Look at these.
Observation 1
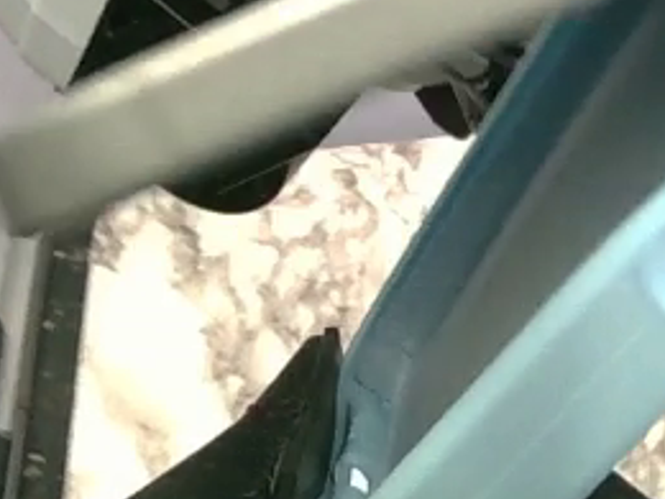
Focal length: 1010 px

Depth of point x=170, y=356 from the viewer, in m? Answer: 0.610 m.
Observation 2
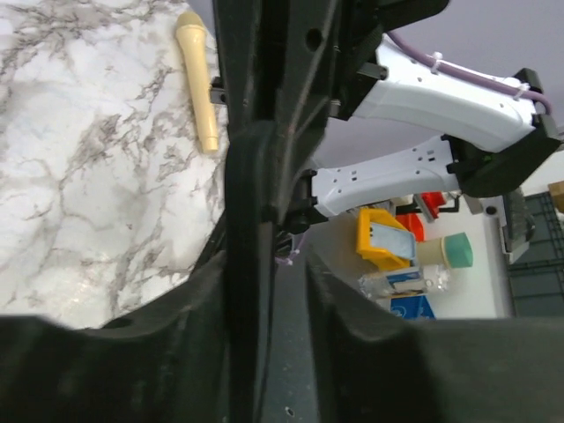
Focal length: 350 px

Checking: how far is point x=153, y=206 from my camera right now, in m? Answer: 0.472 m.
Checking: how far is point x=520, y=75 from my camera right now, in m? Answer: 0.355 m.
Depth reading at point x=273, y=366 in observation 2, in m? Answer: 0.569 m.
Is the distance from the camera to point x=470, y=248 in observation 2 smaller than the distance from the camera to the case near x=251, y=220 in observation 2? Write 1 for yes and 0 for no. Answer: 0
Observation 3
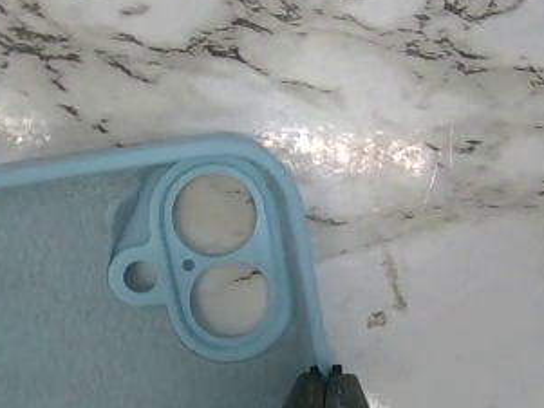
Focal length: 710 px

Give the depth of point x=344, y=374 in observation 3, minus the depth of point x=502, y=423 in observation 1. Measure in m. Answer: 0.069 m.
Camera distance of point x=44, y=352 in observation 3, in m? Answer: 0.144 m.
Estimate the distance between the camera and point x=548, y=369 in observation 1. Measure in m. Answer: 0.071 m.
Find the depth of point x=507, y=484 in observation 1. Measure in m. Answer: 0.073 m.
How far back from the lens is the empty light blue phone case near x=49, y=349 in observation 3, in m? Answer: 0.144 m.
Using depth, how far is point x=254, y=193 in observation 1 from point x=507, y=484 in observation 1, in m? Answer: 0.207 m.
